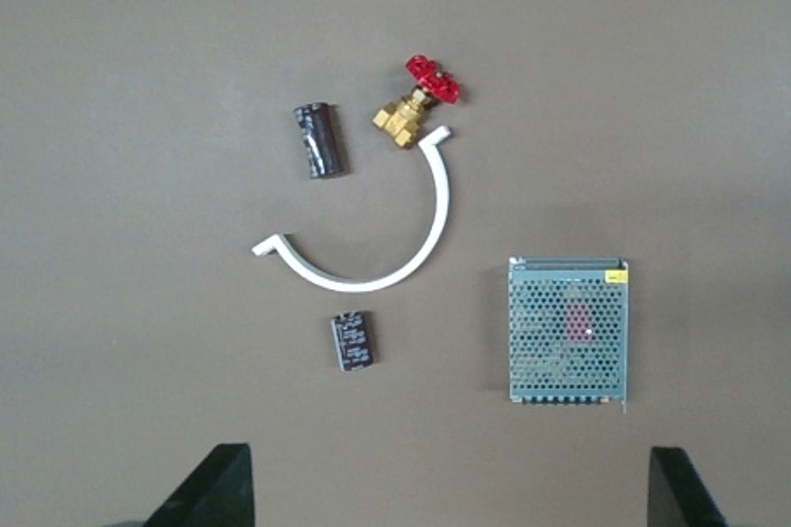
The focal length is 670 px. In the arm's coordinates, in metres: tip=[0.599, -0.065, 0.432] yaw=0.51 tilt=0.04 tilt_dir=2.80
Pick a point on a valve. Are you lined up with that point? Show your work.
Valve: pixel (401, 118)
Going straight down, the gripper lands at: (494, 269)
Error right in the image: about -0.075 m
Error up in the image: about 0.132 m
Image right, in the arm's axes = (cos(yaw), sin(yaw)) = (cos(0.51), sin(0.51)) = (0.873, 0.488)
Image up, in the arm's axes = (-sin(yaw), cos(yaw)) = (-0.488, 0.873)
Move = error right * image right + error up * image up = -0.075 * (0.873, 0.488) + 0.132 * (-0.488, 0.873) = (-0.130, 0.079) m
Target = tip + move = (0.599, -0.065) + (-0.130, 0.079) = (0.469, 0.014) m
Length of the move = sqrt((-0.130)^2 + 0.079^2) = 0.152 m
Lined up (within 0.02 m)? 0.152 >= 0.02, so no
